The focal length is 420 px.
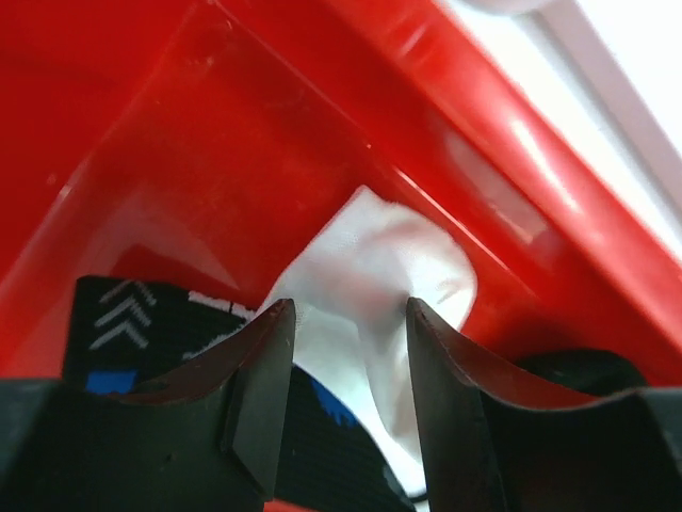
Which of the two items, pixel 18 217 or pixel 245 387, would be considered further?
pixel 18 217

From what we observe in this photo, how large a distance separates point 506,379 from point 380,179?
9.0 centimetres

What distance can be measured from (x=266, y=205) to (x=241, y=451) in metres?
0.090

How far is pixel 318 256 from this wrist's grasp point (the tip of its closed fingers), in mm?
22

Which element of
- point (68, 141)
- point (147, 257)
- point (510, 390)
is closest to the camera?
point (510, 390)

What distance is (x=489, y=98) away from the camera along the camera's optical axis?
7.5cm

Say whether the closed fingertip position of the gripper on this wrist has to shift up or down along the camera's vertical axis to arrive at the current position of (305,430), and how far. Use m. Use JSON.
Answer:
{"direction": "down", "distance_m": 0.048}

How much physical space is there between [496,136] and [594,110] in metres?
0.097

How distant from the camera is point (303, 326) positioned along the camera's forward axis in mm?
157

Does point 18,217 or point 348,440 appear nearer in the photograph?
point 18,217

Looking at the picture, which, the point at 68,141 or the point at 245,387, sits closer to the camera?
the point at 245,387

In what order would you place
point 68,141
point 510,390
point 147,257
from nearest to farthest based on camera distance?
1. point 510,390
2. point 68,141
3. point 147,257

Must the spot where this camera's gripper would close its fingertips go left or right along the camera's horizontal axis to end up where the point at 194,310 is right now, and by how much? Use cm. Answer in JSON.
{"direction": "left", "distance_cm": 5.3}

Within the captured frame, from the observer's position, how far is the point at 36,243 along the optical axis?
0.146m

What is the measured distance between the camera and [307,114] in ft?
0.466

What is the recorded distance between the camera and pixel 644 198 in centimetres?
15.8

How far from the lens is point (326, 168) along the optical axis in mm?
148

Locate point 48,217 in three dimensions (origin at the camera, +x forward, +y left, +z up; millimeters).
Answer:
(143, 104, 14)

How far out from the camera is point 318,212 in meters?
0.152

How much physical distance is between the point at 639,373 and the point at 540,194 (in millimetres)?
113

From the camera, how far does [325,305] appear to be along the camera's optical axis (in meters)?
0.156

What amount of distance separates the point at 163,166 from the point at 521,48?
0.422 ft

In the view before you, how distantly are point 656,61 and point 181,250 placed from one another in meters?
0.173

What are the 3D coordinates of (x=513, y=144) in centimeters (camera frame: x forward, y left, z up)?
(7.8, -3.1, 2.1)

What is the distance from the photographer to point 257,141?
143 millimetres

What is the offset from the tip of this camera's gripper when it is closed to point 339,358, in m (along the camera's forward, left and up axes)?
(0.012, 0.004, -0.020)

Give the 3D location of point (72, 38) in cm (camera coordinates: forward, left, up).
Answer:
(9.7, 6.4, 5.1)
